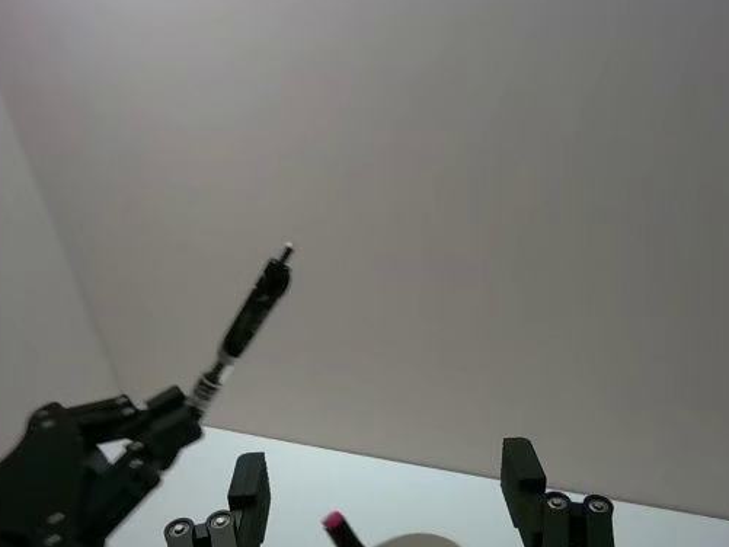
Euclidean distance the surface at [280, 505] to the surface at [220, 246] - 33.1 cm
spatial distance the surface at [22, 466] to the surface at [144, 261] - 58.2 cm
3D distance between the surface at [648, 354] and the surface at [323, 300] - 36.2 cm
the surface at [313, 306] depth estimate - 70.9 cm
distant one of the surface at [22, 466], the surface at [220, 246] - the surface at [220, 246]
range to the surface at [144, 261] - 82.3 cm
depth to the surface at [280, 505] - 67.1 cm
